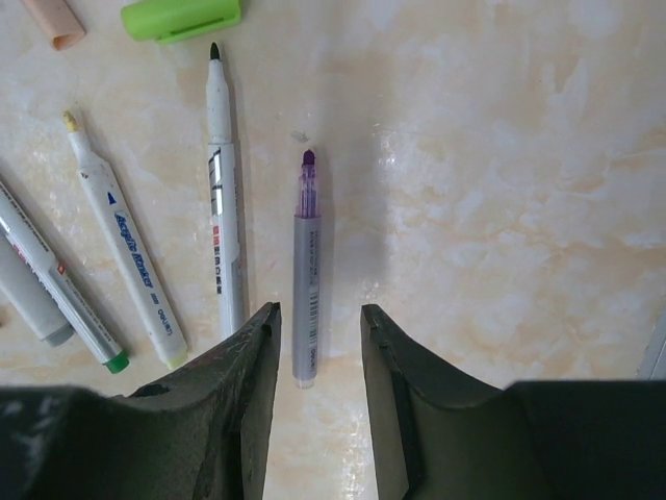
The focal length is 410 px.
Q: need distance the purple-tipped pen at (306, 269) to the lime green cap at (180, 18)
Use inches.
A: ~4.0 inches
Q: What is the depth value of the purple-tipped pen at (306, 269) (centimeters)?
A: ~16.9 centimeters
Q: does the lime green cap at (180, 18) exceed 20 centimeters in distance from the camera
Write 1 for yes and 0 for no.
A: 0
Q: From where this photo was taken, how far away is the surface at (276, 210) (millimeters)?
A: ~169 millimeters
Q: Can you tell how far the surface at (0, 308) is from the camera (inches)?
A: ~7.2 inches
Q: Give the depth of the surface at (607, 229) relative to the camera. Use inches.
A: ~6.9 inches
